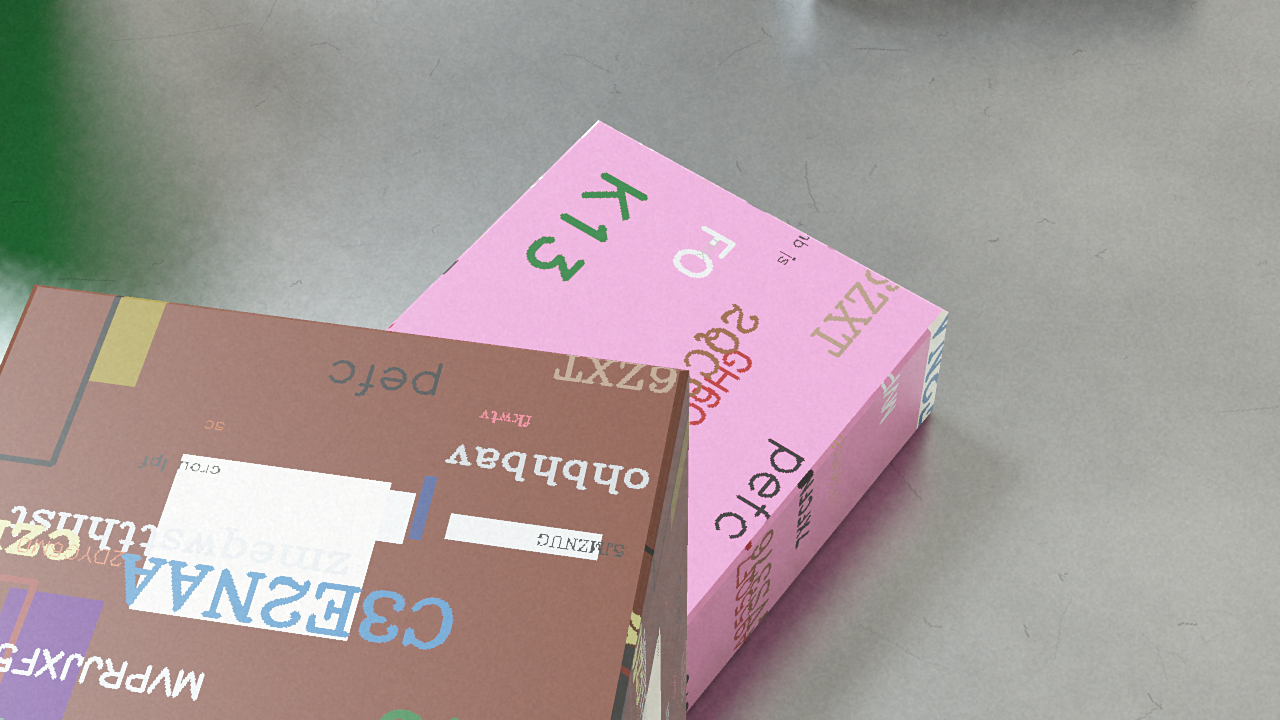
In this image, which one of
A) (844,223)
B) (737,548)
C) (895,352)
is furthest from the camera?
(844,223)

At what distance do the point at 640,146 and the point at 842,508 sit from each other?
7.5 centimetres

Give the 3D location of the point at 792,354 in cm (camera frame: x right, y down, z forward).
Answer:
(2.6, -0.1, 37.3)

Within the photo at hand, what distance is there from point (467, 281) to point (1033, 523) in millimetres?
107

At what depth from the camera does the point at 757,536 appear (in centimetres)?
35.3

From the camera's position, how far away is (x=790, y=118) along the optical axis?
1.463 feet

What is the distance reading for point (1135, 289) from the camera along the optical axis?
41.9 cm

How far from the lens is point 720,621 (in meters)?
0.357

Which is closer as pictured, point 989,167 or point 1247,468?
point 1247,468

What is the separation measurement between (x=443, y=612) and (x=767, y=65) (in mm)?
277

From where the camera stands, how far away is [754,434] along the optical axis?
1.193 feet

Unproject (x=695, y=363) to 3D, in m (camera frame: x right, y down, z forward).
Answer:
(0.009, 0.001, 0.372)

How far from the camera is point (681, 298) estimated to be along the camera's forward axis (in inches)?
14.99

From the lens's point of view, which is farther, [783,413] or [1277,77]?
[1277,77]

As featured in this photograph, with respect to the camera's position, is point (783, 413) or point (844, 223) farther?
point (844, 223)

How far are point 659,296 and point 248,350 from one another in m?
0.176

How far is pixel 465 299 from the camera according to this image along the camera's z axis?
0.381 meters

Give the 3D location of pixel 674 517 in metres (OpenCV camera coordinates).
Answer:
(0.003, 0.015, 0.214)

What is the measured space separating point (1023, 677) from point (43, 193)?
8.28 inches

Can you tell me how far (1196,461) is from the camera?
396 mm

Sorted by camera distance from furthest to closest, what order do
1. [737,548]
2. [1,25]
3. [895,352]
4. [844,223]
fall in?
[1,25] → [844,223] → [895,352] → [737,548]

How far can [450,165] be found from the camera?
0.440 m
